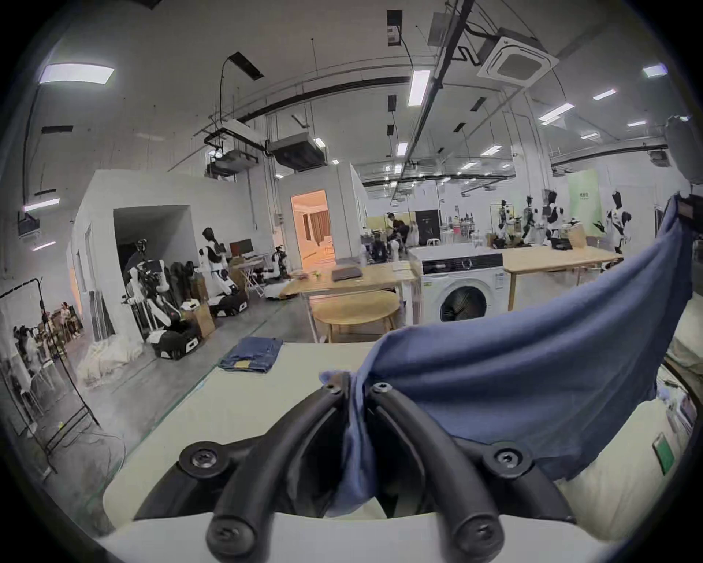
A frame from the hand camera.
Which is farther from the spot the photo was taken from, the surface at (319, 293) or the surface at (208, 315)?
the surface at (208, 315)
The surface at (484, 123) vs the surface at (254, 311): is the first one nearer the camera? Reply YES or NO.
NO
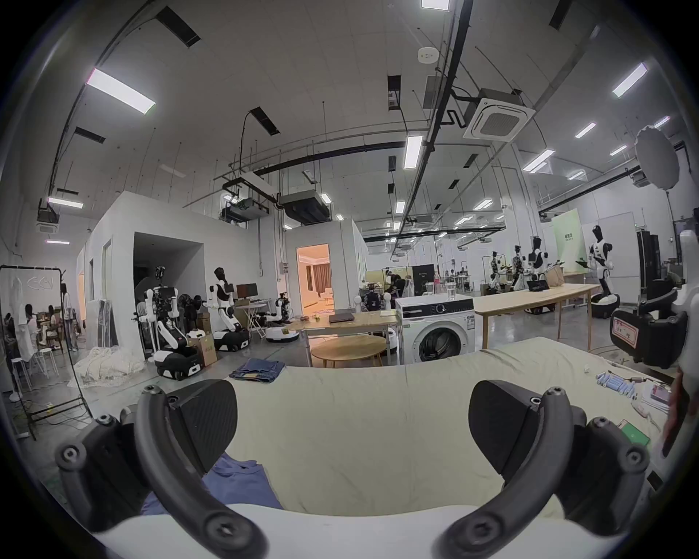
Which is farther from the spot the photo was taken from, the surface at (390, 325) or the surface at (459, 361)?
the surface at (390, 325)
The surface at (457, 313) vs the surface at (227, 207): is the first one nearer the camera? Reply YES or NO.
YES
